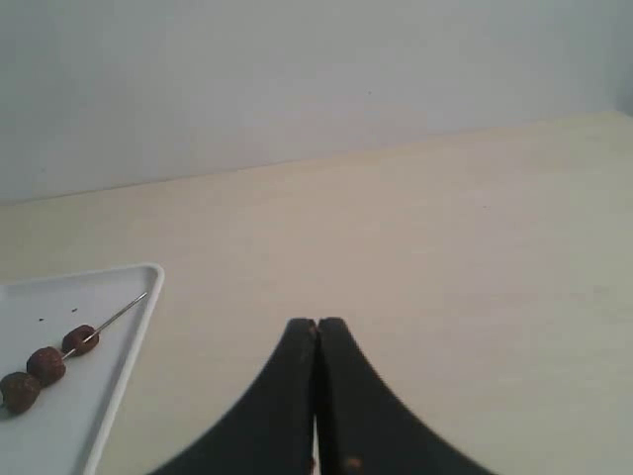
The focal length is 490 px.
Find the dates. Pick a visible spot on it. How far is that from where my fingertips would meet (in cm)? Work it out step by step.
Where the fingertips would meet: pixel (312, 347), depth ≈ 12.0 cm
Dates: pixel (46, 365), depth ≈ 38.1 cm
Forward = object depth - fingertip depth = 38.1 - 12.0 = 26.1 cm
Right of the fingertips ≈ -20.7 cm
Down from the fingertips ≈ 8.3 cm
Distance = √(forward² + right² + down²) = √(26.1² + (-20.7)² + 8.3²) = 34.3 cm
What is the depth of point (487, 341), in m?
0.369
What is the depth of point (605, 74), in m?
0.671
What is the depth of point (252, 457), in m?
0.064
